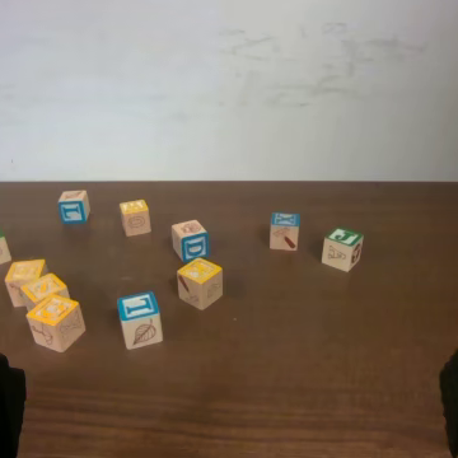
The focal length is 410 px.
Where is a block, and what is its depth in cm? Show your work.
Location: (56, 316)
Edge pixels: (35, 340), (77, 305)
Apparent size = √((77 − 35)² + (340 − 305)²) = 55 px
Real size ≈ 4.5 cm
Distance from the camera = focal length × real size / apparent size = 410 × 4.5 / 55 = 33.5 cm
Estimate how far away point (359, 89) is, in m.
0.55
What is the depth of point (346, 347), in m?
0.33
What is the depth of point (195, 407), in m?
0.28
